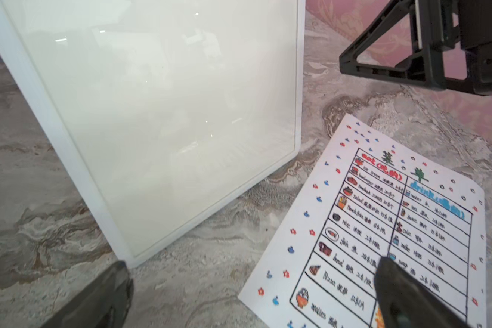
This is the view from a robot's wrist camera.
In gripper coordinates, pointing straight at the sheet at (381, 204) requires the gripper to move down.
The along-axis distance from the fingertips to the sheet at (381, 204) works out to 178 millimeters.
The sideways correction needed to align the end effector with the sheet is 161 millimeters to the right.
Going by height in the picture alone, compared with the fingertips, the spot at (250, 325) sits lower.
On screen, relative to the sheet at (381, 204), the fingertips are lower.
